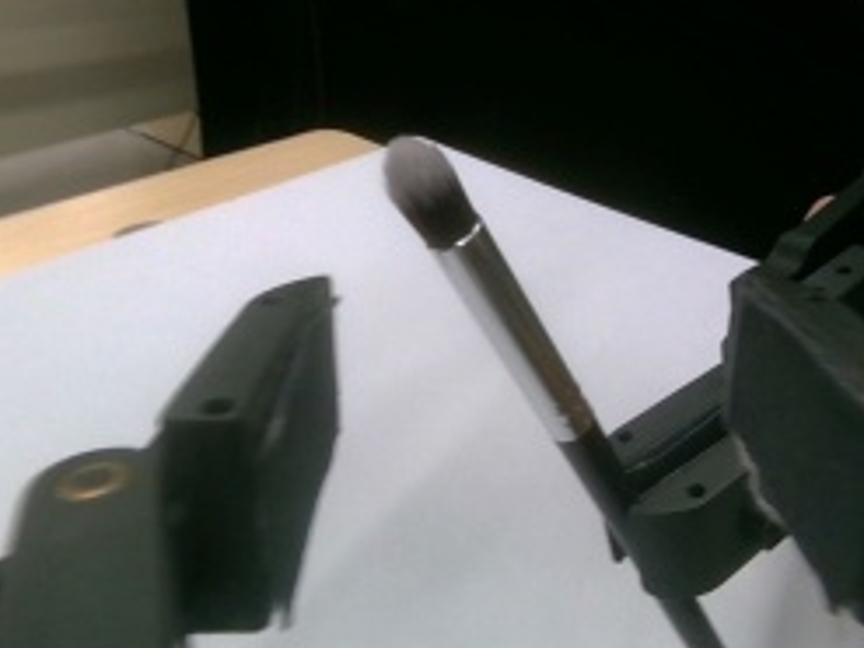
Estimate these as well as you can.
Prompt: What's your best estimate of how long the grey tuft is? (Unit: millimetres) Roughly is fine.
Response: 14 millimeters.

